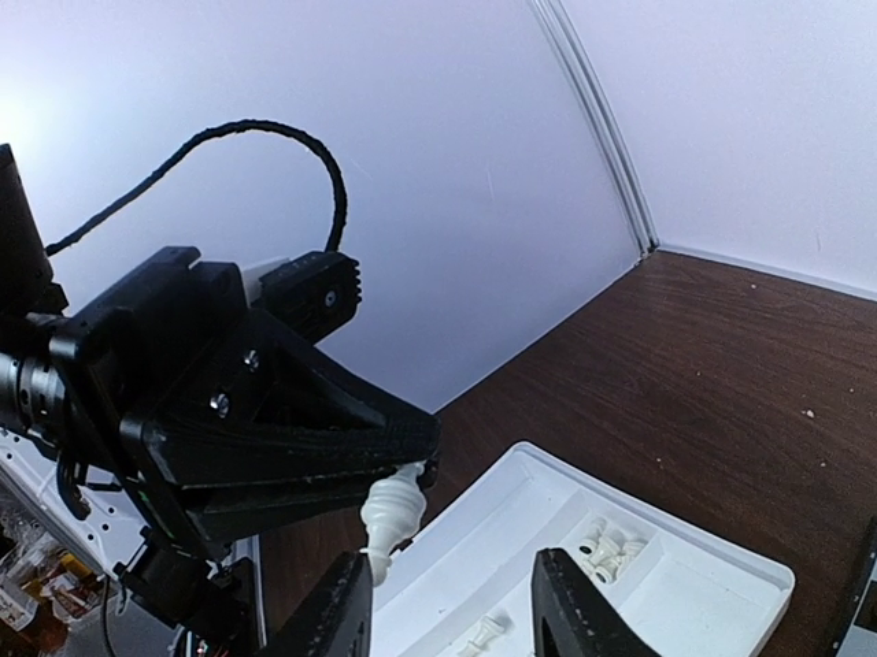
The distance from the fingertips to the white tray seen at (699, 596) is 26 centimetres.
